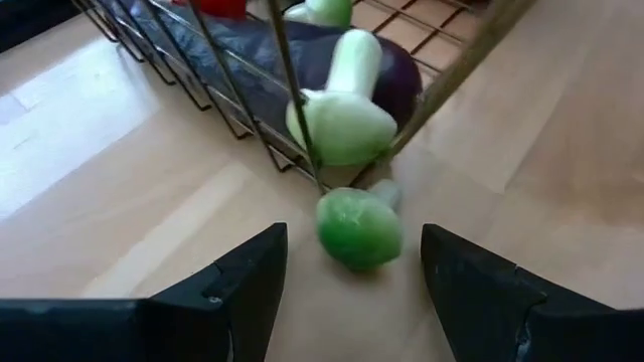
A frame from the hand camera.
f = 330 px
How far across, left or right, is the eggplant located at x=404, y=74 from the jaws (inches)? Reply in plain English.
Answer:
The off-center distance of the eggplant located at x=404, y=74 from the gripper centerline is 0.5 in right.
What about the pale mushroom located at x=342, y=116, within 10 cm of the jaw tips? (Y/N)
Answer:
Y
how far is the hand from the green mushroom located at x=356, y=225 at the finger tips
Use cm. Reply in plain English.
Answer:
Measured at the fingertips, my distance to the green mushroom located at x=356, y=225 is 1.9 cm.
